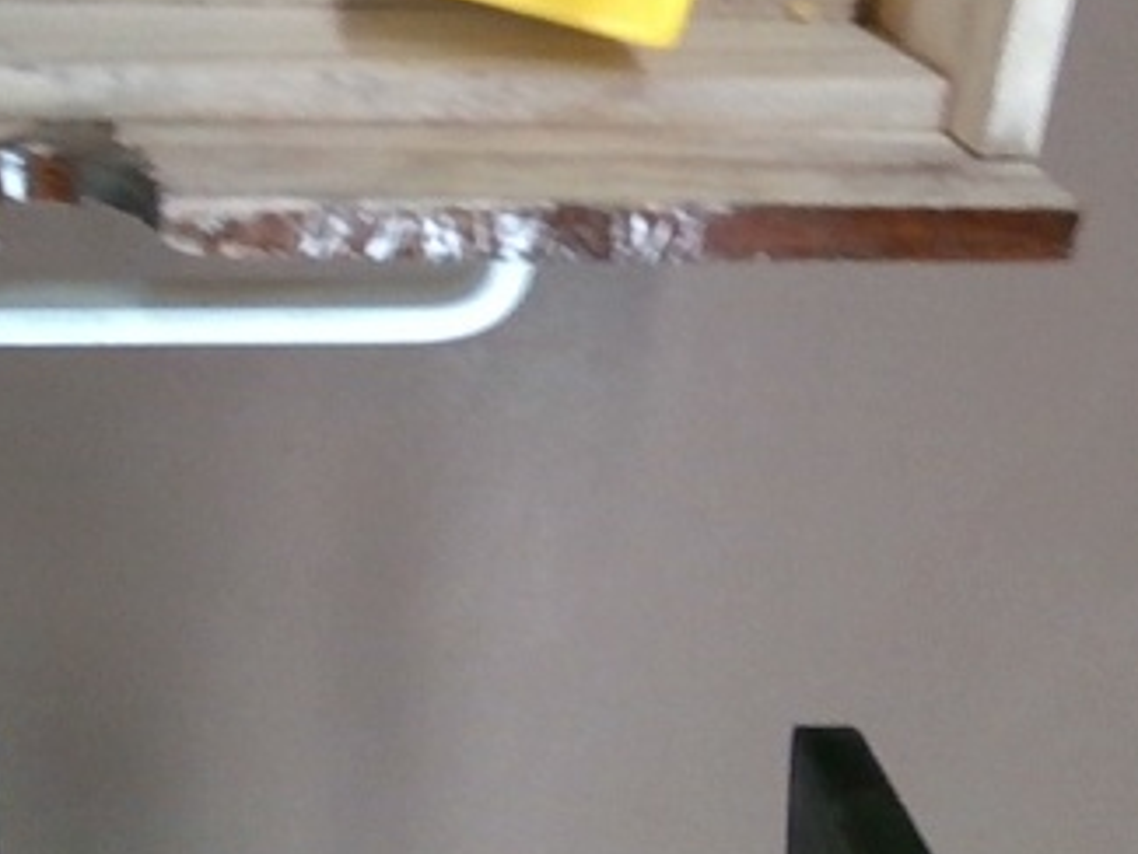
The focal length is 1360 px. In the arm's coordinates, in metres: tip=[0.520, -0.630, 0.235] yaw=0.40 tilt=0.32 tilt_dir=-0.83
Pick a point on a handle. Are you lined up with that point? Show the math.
Handle: pixel (386, 306)
Going straight down, the gripper lands at: (338, 196)
Error right in the picture ≈ 0.006 m
Error up in the picture ≈ 0.026 m (measured in the arm's xy plane; from this camera angle, the point appears below the landing spot)
Picture right, in the arm's axes = (cos(yaw), sin(yaw)) = (cos(0.40), sin(0.40)) = (0.921, 0.389)
Picture up, in the arm's axes = (-sin(yaw), cos(yaw)) = (-0.389, 0.921)
Move = error right · picture right + error up · picture up = 0.006 · (0.921, 0.389) + 0.026 · (-0.389, 0.921) = (-0.005, 0.026) m
Target = tip + move = (0.520, -0.630) + (-0.005, 0.026) = (0.515, -0.604) m
Distance to move = √((-0.005)² + 0.026²) = 0.026 m
Lined up (within 0.02 m)? 0.026 ≥ 0.02, so no
